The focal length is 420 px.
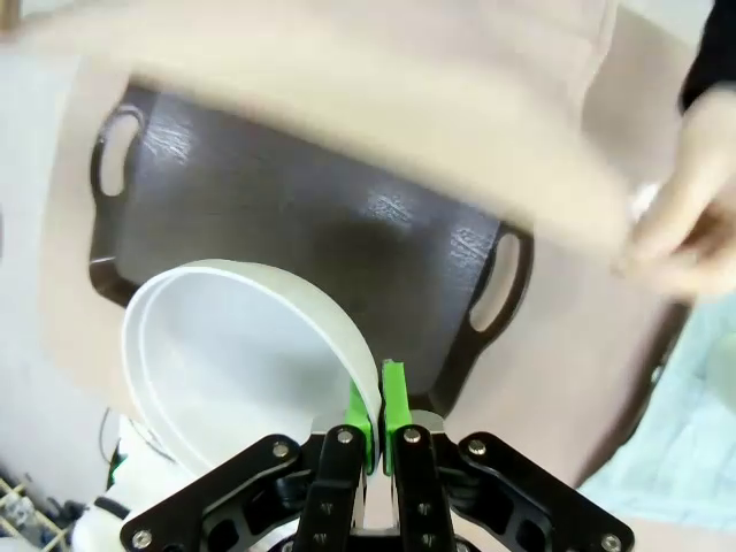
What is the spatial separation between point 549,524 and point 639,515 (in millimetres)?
460

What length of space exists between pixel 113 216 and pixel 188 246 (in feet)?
0.327

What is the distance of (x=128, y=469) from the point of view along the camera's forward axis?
519 mm

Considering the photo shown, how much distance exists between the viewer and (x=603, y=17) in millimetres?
286

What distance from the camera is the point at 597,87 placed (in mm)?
302

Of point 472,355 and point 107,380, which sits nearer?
point 472,355

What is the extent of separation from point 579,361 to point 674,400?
0.409 ft

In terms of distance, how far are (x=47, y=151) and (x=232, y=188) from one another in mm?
1602

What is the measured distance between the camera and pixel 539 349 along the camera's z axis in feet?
1.159

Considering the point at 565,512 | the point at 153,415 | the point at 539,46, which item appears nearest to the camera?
the point at 565,512

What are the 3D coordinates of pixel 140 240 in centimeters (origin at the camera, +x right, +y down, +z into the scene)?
(-24.0, -4.5, 38.3)

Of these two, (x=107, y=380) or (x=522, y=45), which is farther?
(x=107, y=380)

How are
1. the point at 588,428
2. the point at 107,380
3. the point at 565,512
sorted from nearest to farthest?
1. the point at 565,512
2. the point at 588,428
3. the point at 107,380

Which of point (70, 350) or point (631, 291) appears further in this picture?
point (70, 350)

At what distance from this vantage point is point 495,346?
0.359m

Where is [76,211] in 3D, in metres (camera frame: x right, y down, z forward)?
(-0.341, -0.084, 0.389)

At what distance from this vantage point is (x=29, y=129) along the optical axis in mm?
1265

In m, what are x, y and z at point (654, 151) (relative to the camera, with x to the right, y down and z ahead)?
(0.254, -0.120, 0.304)

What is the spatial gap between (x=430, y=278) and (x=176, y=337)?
230mm

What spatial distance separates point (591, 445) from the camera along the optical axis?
36.4 centimetres

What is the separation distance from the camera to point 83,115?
366 mm

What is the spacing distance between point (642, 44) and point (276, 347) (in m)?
0.400

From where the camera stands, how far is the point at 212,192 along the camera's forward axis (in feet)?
1.191
